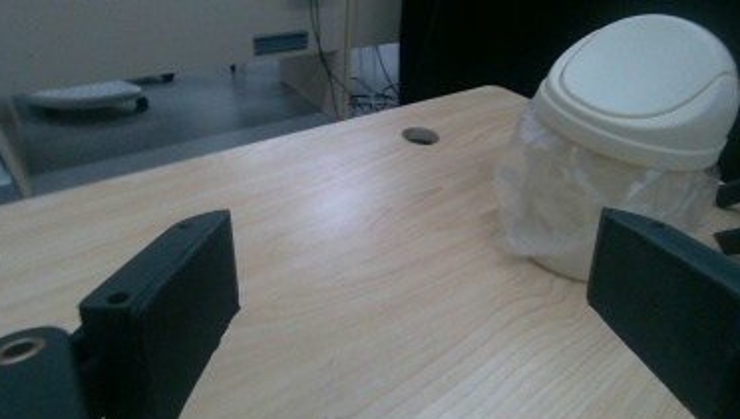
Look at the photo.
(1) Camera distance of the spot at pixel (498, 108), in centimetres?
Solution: 65.7 centimetres
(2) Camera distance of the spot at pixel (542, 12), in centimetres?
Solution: 122.5 centimetres
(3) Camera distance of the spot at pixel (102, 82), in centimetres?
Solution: 127.0 centimetres
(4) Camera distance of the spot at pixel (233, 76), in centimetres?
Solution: 218.9 centimetres
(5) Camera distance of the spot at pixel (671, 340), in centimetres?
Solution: 7.7 centimetres
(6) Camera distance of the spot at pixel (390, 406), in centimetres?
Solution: 26.8 centimetres
